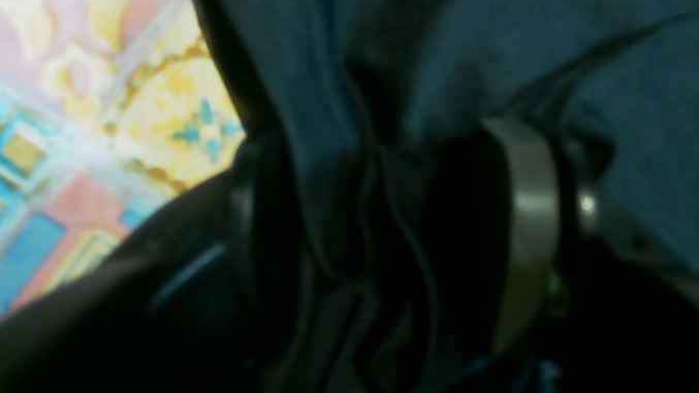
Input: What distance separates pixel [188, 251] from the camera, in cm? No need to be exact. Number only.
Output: 8
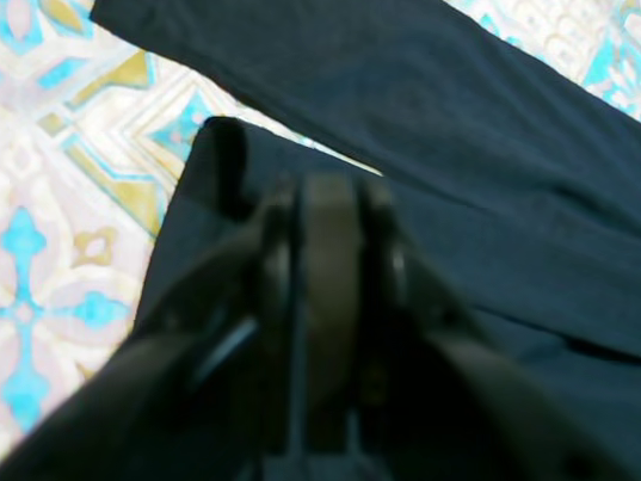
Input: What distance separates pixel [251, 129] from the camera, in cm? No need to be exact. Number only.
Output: 26
